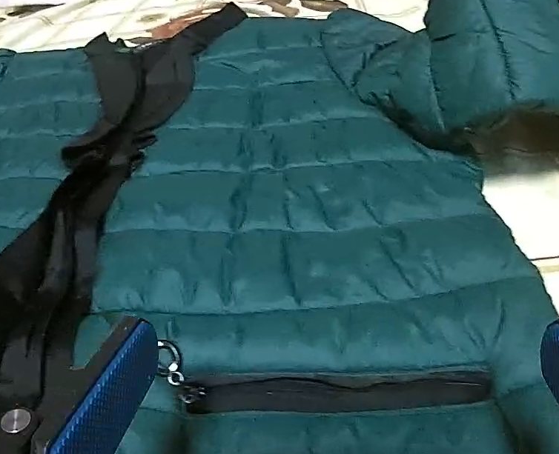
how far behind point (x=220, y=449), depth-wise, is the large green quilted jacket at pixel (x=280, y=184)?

99 mm

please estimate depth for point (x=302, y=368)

159 mm

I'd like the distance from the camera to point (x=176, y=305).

183 mm

